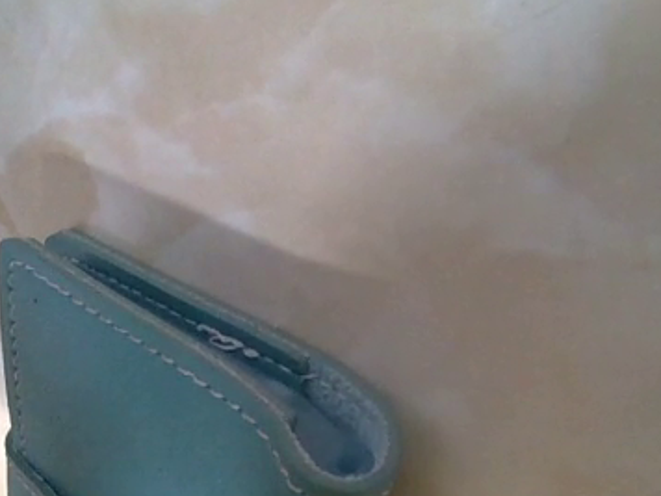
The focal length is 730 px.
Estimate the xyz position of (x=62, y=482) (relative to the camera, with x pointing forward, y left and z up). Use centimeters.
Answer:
(11.6, 4.4, -3.9)

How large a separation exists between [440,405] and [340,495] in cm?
1.7

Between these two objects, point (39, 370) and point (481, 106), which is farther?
point (39, 370)

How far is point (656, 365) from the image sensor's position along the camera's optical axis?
7.0 cm

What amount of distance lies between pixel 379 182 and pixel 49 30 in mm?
62

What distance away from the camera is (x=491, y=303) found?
0.261ft

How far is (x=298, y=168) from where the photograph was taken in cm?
9.1

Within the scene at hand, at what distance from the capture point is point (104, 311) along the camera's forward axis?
0.322 ft

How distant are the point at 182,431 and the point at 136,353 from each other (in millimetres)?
12

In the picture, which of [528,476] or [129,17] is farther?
[129,17]

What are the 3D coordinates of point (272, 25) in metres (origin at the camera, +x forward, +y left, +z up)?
(0.088, 0.007, 0.026)

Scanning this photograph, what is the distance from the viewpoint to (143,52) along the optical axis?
0.335 feet

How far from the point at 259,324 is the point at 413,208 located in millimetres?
30

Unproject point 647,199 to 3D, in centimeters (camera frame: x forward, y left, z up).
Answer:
(6.8, -2.9, 0.4)

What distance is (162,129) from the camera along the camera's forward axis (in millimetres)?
104

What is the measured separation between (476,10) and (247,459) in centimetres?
5.5

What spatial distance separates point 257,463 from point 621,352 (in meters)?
0.04

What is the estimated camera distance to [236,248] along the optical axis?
10.1 centimetres

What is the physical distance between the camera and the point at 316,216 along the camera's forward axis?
0.299ft

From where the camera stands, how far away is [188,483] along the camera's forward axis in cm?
9.5

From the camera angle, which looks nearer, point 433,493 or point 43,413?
point 433,493
